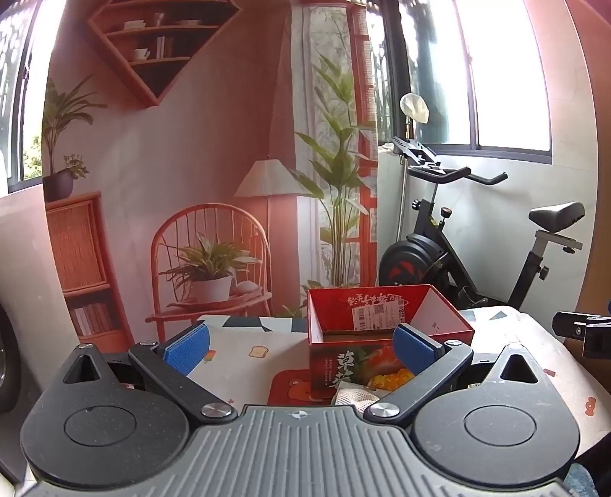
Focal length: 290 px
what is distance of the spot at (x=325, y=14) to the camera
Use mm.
About 851 millimeters

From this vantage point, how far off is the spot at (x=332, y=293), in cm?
About 66.8 centimeters

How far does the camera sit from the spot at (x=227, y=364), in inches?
About 23.6 inches

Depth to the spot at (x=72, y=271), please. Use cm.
About 69.3 centimeters

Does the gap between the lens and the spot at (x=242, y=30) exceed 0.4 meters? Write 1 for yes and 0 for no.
1

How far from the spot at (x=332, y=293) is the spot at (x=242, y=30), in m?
About 0.914 meters

